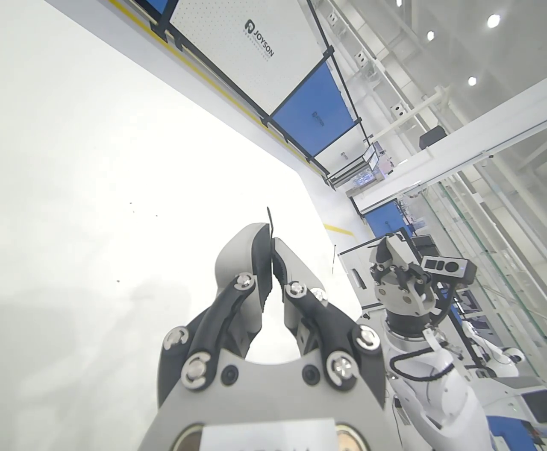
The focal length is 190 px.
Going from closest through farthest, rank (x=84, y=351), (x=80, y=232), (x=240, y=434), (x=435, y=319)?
(x=240, y=434) < (x=84, y=351) < (x=80, y=232) < (x=435, y=319)

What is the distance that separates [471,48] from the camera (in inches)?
106.95

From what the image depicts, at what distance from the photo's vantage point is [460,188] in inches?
135.71

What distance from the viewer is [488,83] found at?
2759 mm

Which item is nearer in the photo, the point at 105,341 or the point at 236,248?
the point at 236,248

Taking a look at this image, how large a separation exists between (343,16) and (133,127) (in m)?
5.47

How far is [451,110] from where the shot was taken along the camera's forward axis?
325.9 cm

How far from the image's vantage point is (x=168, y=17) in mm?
1381

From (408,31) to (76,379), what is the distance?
18.300 ft

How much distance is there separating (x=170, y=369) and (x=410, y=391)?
15.26 inches

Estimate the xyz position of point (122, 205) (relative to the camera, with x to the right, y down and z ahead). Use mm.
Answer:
(-159, -27, 207)

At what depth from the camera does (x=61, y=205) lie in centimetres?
16.6

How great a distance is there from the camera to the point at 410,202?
3.66 metres

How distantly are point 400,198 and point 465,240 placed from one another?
1501 mm

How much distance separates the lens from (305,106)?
6.953ft

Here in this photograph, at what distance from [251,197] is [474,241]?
4883 mm

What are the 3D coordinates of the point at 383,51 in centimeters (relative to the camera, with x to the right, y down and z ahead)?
(223.2, -351.6, 372.6)

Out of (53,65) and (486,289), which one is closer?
(53,65)

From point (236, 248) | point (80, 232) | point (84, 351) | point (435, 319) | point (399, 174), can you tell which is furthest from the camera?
point (399, 174)

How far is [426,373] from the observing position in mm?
272

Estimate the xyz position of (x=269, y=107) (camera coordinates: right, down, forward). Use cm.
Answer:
(0.7, -134.6, 207.8)

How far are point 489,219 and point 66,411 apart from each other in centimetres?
513.2

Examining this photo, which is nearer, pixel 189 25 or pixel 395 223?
pixel 189 25
